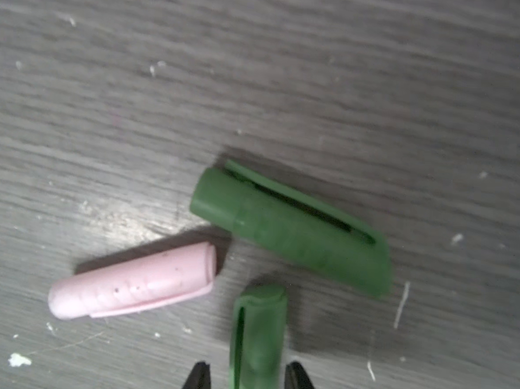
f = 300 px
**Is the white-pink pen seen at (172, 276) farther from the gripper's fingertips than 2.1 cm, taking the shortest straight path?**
Yes

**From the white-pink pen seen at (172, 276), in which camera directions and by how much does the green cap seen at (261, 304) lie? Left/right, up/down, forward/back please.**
2.6 cm right, 0.9 cm down, 0.4 cm forward

